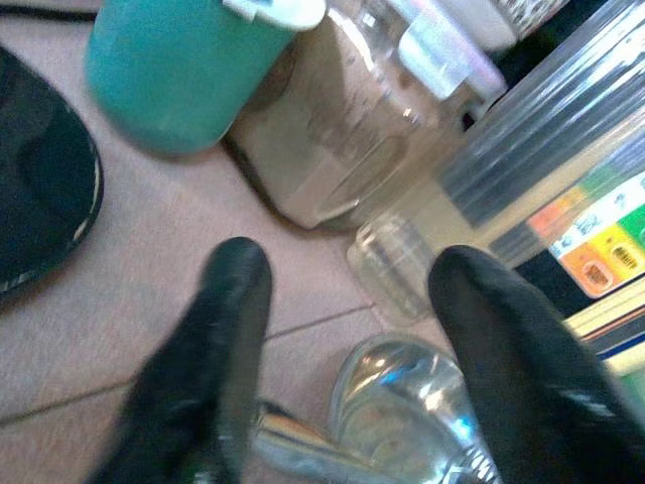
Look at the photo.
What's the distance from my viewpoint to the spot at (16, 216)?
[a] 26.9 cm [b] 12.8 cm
b
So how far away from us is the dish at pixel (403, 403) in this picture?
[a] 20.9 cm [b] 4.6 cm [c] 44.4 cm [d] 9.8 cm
a
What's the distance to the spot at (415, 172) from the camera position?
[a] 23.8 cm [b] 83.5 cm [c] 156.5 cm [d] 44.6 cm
a
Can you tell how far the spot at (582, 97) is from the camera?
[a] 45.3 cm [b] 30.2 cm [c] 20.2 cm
c
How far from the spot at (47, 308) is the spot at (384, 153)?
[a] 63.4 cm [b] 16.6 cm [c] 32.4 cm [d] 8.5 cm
b
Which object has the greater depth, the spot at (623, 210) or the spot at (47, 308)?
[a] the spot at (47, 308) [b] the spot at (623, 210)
b
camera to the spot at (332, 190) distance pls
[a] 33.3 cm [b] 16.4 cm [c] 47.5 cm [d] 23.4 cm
d
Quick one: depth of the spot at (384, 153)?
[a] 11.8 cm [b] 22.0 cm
b
